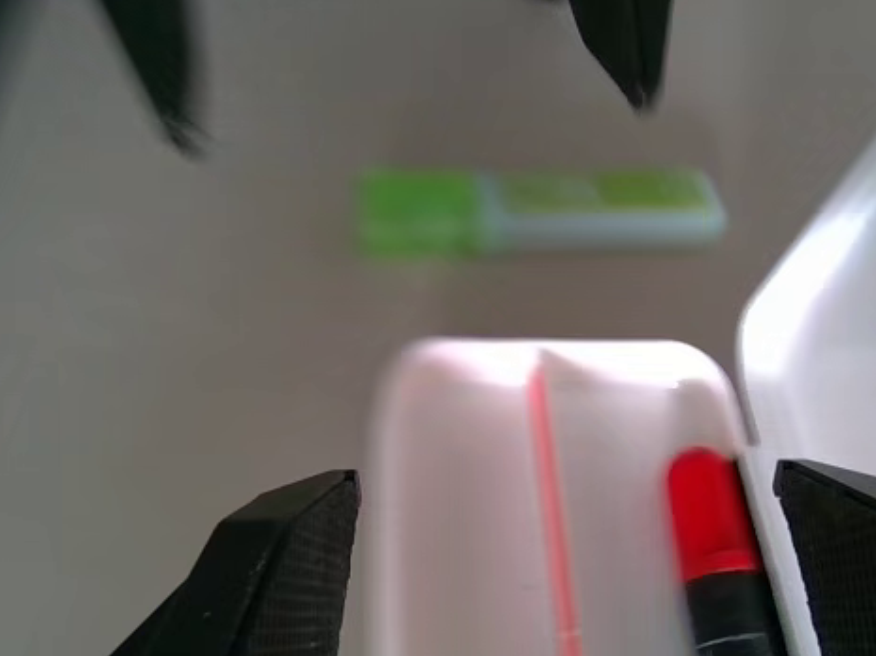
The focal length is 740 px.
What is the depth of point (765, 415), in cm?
18.2
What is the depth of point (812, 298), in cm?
16.5
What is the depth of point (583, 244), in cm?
22.1
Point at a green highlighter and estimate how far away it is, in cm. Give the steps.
Pixel: (415, 212)
Opposite edges: (358, 214), (724, 214)
Span in the image = 724 - 358 = 366 px
Real span: about 11.1 cm
Depth = focal length * real span / span in the image = 740 * 11.1 / 366 = 22.4 cm
